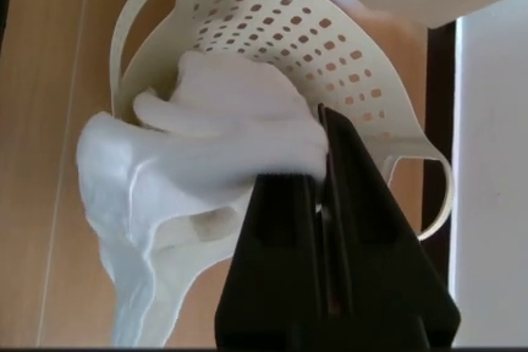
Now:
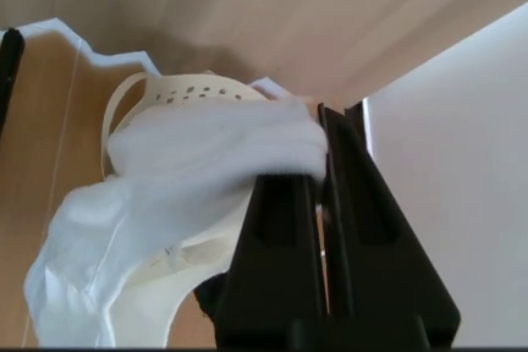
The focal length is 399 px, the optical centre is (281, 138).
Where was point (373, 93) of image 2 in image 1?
[474, 7]
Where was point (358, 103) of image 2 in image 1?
[450, 22]
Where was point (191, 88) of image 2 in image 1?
out of view
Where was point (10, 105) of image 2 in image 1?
[9, 5]
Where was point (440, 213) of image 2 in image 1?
out of view
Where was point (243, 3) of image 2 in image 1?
out of view
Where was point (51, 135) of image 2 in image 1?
[64, 46]
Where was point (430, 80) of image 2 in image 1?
out of view
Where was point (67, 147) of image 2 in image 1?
[85, 62]
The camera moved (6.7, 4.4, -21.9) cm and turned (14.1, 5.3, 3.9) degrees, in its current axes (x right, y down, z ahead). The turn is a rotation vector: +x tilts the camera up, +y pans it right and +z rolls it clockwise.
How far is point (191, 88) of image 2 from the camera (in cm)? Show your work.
Same point in image 1: out of view, so can't triangulate
Estimated depth ≈ 79.1 cm
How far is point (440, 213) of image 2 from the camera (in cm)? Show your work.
Same point in image 1: out of view, so can't triangulate
Estimated depth ≈ 99.9 cm
